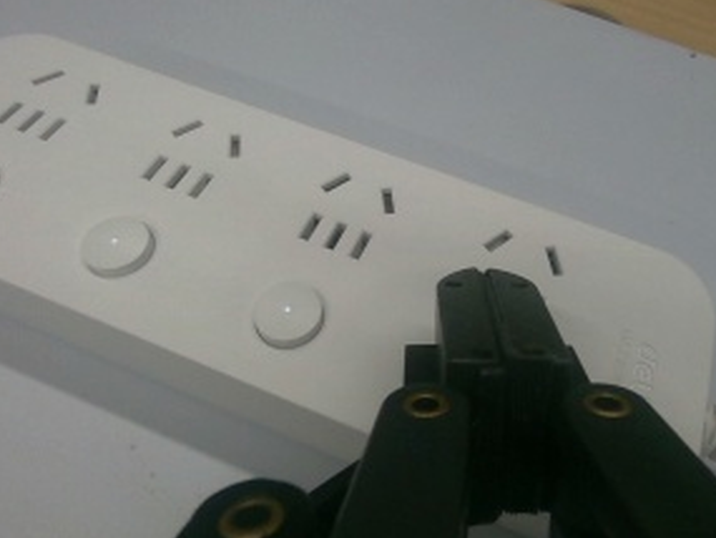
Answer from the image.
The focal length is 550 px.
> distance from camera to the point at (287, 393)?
The depth is 11 cm.
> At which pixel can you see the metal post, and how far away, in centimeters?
I don't see any metal post in this image.
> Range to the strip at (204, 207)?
It's about 13 cm away.
